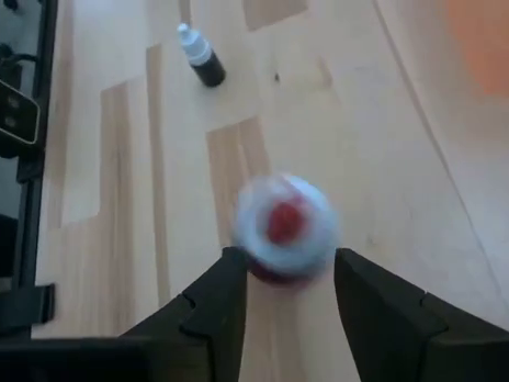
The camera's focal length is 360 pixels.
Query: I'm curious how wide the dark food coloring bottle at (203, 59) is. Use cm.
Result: 1.7 cm
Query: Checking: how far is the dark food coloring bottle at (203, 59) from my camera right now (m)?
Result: 0.231 m
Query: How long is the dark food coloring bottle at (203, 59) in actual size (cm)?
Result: 4.5 cm
